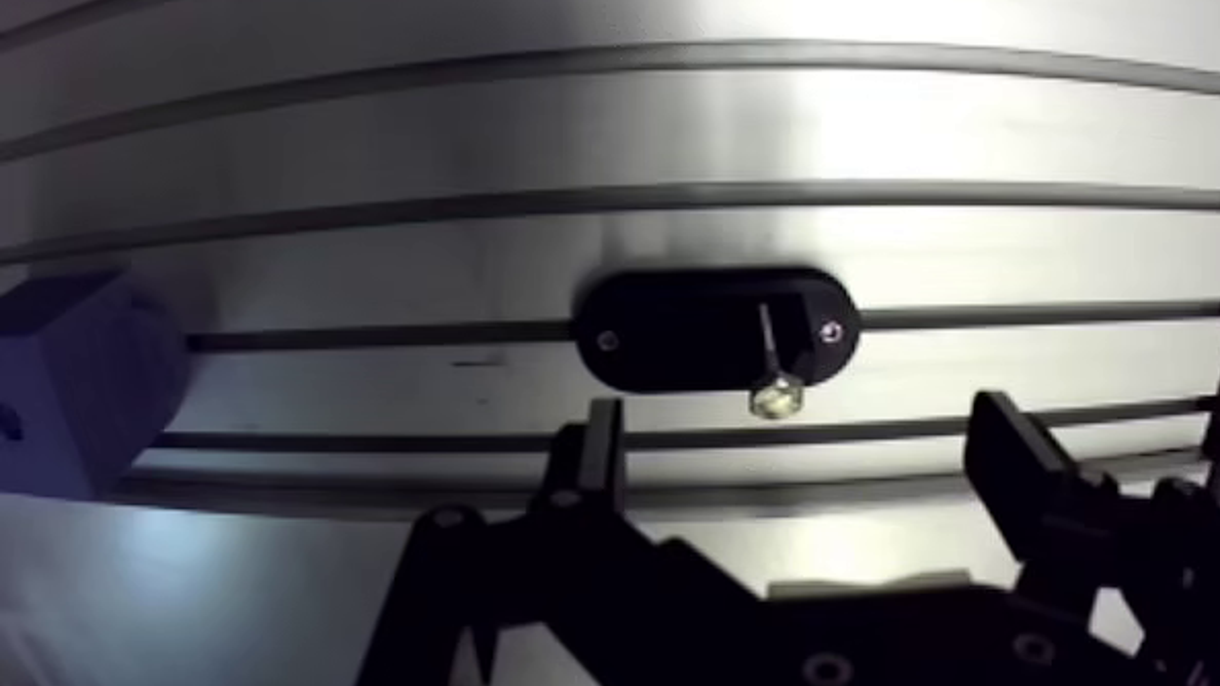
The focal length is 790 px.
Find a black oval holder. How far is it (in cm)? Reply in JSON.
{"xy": [658, 331], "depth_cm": 28.2}
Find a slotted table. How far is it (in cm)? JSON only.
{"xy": [615, 140], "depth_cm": 26.8}
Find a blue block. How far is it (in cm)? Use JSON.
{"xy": [64, 378], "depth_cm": 24.1}
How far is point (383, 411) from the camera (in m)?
0.313
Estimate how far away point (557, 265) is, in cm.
28.7
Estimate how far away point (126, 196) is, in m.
0.274
